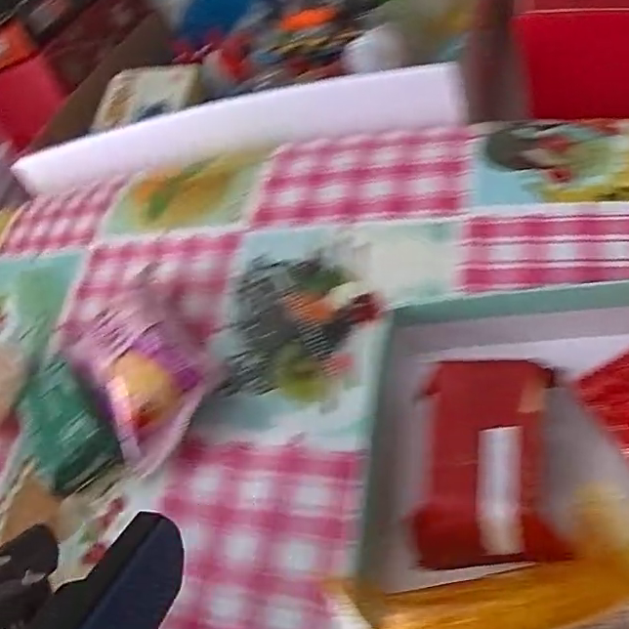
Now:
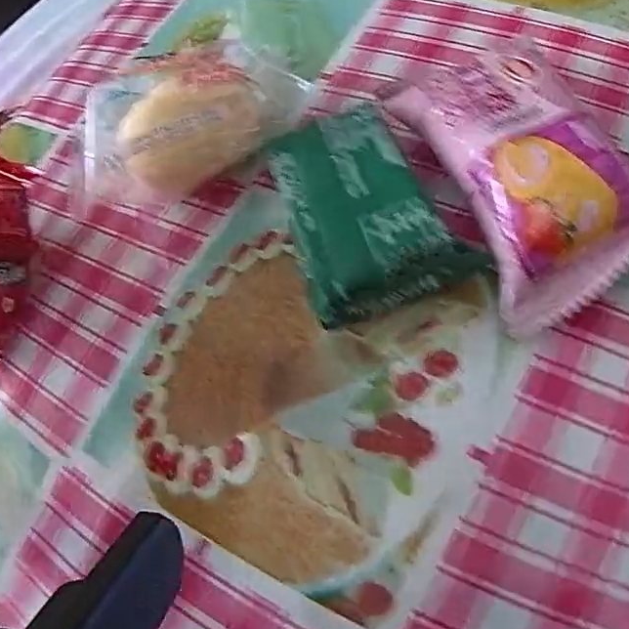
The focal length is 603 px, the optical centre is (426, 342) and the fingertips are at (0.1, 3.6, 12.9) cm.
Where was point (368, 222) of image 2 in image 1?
[60, 433]
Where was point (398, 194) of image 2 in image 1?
[71, 413]
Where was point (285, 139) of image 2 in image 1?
[25, 389]
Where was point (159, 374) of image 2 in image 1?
out of view
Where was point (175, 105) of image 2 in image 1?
out of view
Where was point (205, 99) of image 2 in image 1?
out of view
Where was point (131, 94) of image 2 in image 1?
out of view
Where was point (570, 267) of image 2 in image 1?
[160, 429]
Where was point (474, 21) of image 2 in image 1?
[138, 254]
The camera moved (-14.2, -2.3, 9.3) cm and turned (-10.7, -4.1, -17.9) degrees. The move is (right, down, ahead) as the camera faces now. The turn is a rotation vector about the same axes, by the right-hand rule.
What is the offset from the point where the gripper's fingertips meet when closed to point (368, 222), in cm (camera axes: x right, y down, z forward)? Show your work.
Same point in image 1: (60, 433)
Lens distortion: too large to triangulate
Estimated depth ≈ 17.4 cm
Right of the camera = (x - centre x) · depth / focal length = (368 - 426) · 17.4 / 603 = -1.7 cm
Down from the camera = (y - centre y) · depth / focal length = (222 - 342) · 17.4 / 603 = -3.5 cm
Offset = (right, down, depth) - fingertips = (-1.7, -3.5, 17.4) - (0.1, 3.6, 12.9) = (-1.8, -7.1, 4.5) cm
Between the fingers? no
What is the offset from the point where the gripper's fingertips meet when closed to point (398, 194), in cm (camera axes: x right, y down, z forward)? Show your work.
Same point in image 1: (71, 413)
Lens distortion: too large to triangulate
Estimated depth ≈ 17.6 cm
Right of the camera = (x - centre x) · depth / focal length = (398 - 426) · 17.6 / 603 = -0.8 cm
Down from the camera = (y - centre y) · depth / focal length = (194 - 342) · 17.6 / 603 = -4.3 cm
Offset = (right, down, depth) - fingertips = (-0.8, -4.3, 17.6) - (0.1, 3.6, 12.9) = (-0.9, -7.9, 4.7) cm
Between the fingers? no
